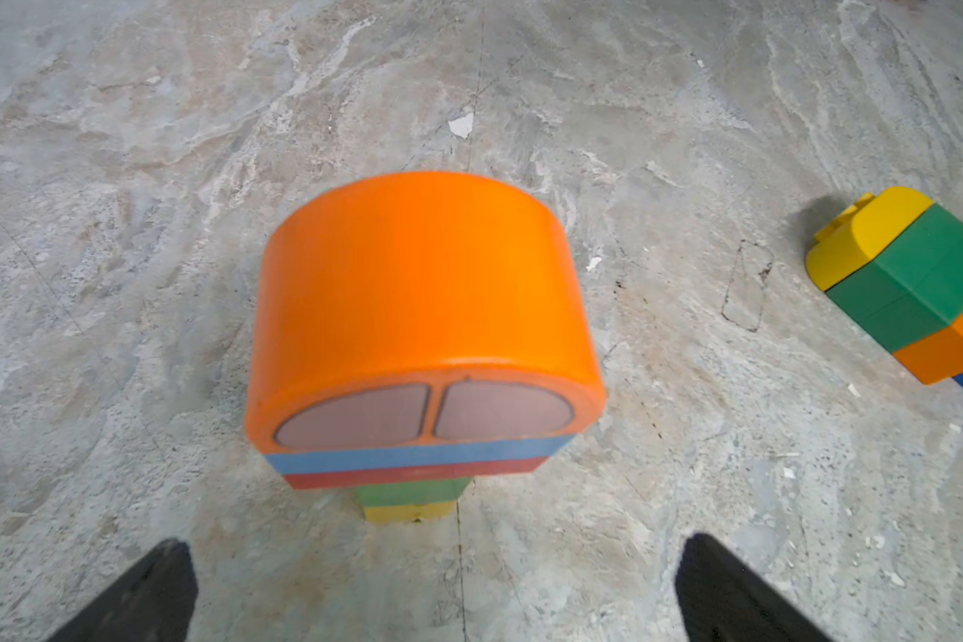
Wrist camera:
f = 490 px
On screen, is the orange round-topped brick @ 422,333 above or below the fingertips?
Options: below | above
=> above
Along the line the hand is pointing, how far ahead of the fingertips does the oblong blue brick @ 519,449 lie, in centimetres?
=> 1.0 centimetres.
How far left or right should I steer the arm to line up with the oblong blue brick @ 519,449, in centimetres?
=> Right 1.6 centimetres.
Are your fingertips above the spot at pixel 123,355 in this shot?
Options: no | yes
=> no
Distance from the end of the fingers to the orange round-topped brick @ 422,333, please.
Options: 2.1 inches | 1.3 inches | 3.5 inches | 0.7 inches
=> 2.1 inches
